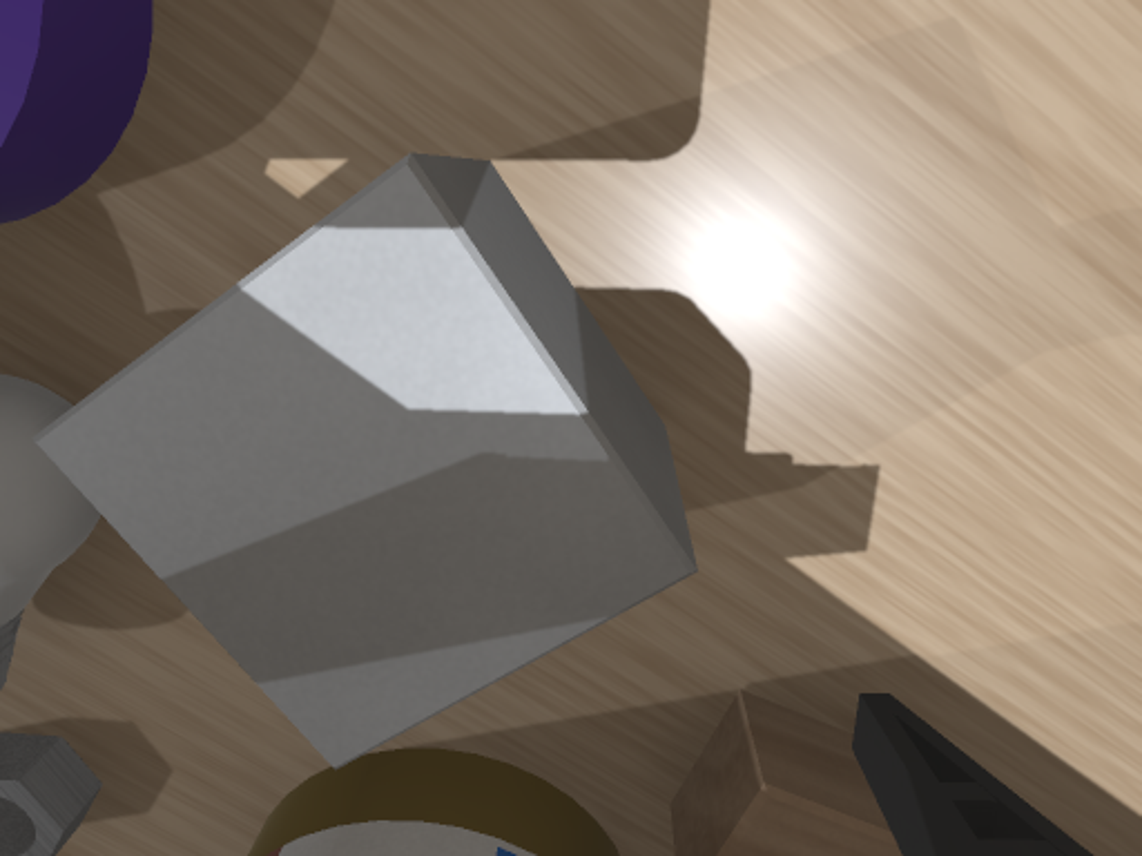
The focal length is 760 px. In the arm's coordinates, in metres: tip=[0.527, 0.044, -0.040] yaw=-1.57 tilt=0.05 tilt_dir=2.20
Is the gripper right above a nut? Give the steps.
Nut: at (43, 792)
Spot straight below the gripper: (465, 540)
Error right in the image ≈ -0.068 m
Error up in the image ≈ -0.043 m
Image right, in the arm's axes = (cos(yaw), sin(yaw)) = (cos(-1.57), sin(-1.57)) = (0.001, -1.000)
Image up, in the arm's axes = (-sin(yaw), cos(yaw)) = (1.000, 0.001)
Move = error right × image right + error up × image up = -0.068 × (0.001, -1.000) + (-0.043) × (1.000, 0.001) = (-0.043, 0.068) m
New position = tip + move = (0.527, 0.044) + (-0.043, 0.068) = (0.484, 0.112) m
Length of the move = √((-0.043)² + 0.068²) = 0.080 m
Lined up (within 0.02 m)? 0.080 ≥ 0.02, so no
